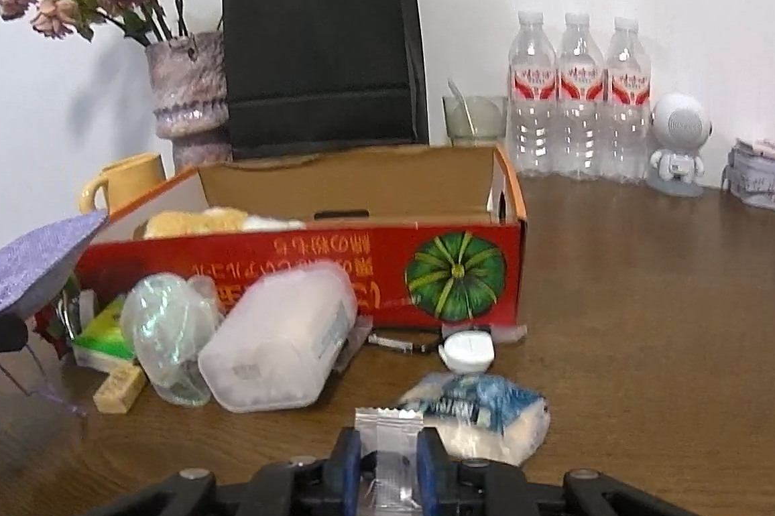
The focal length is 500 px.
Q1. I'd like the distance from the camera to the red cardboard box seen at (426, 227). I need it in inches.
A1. 10.9 inches

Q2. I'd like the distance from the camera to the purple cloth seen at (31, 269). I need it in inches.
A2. 8.7 inches

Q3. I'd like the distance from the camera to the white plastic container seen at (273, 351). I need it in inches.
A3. 9.1 inches

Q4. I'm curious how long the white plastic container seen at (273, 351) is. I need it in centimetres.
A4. 10.2 centimetres

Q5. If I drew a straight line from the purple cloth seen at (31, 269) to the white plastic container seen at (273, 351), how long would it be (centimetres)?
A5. 14.8 centimetres

